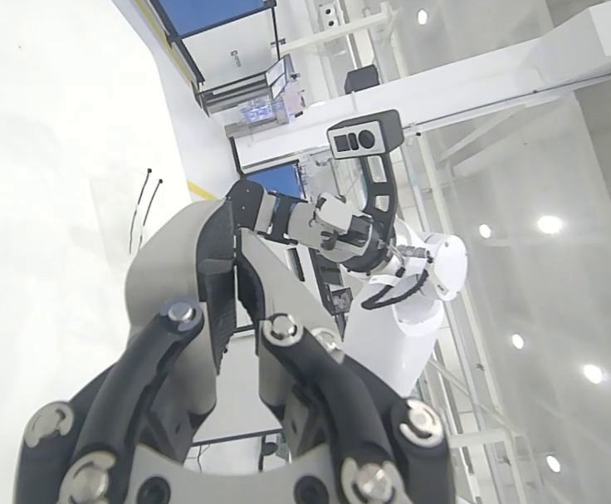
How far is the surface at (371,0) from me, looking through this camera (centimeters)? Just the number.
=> 383.4
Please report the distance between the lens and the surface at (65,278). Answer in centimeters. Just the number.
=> 27.5
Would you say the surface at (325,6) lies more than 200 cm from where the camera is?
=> Yes
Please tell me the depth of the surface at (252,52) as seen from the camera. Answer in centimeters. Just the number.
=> 239.3
